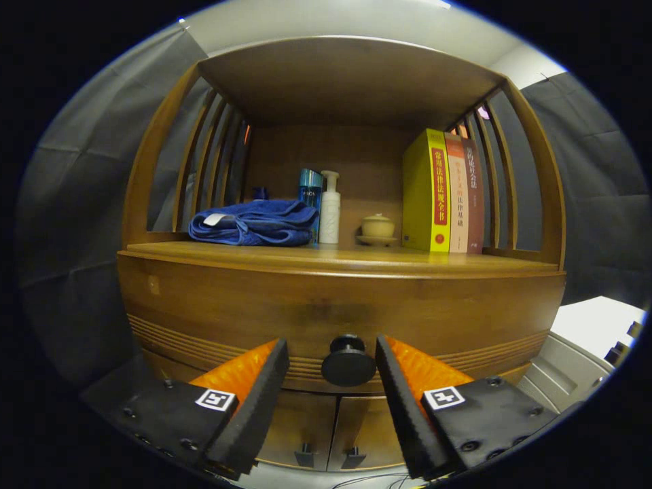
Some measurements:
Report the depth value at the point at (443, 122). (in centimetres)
45.6
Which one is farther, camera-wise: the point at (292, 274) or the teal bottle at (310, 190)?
teal bottle at (310, 190)
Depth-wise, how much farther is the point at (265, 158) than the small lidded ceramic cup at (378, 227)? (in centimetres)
9.7
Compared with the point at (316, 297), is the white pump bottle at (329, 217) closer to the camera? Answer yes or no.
no
